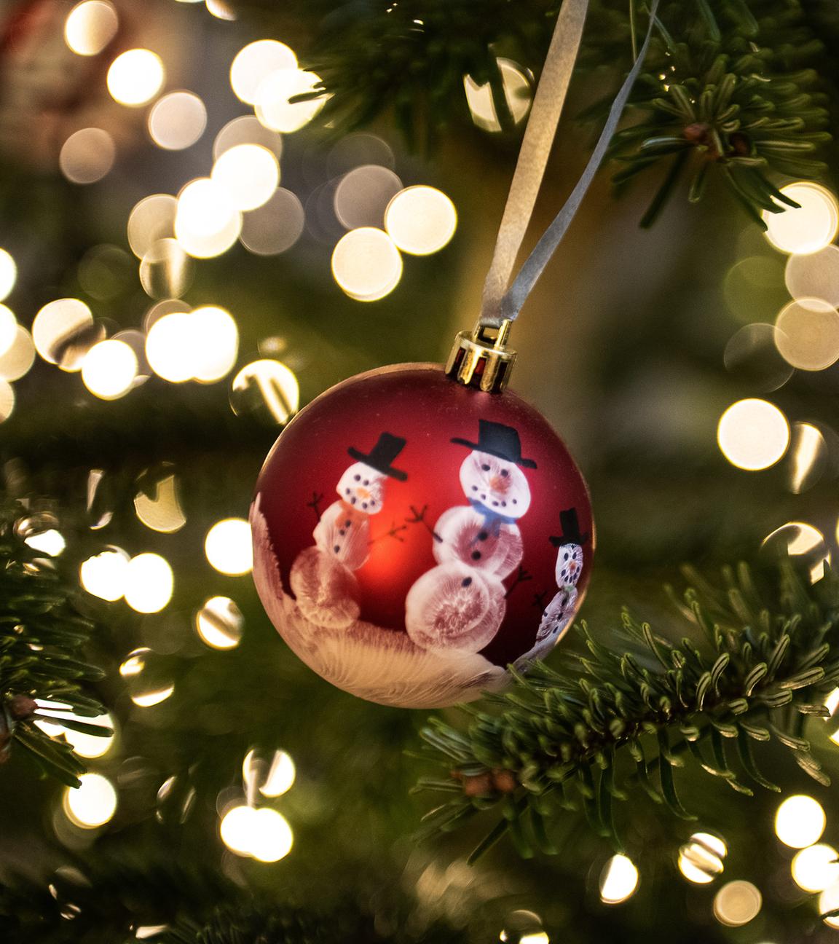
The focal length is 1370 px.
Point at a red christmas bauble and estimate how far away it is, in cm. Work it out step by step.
Pixel: (421, 537)
Edges: (257, 484), (583, 591)
Size in the image = sqrt((583 - 257)**2 + (591 - 484)**2) = 343 px
Real size ~ 6.9 cm
Depth = focal length * real size / size in the image = 1370 * 6.9 / 343 = 27.6 cm
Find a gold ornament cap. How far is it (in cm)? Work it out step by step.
Pixel: (482, 358)
Edges: (462, 383), (510, 321)
Size in the image = sqrt((510 - 462)**2 + (383 - 321)**2) = 78 px
Real size ~ 1.6 cm
Depth = focal length * real size / size in the image = 1370 * 1.6 / 78 = 28.1 cm
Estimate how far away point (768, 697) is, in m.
0.262
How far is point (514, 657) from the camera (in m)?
0.281
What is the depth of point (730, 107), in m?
0.279
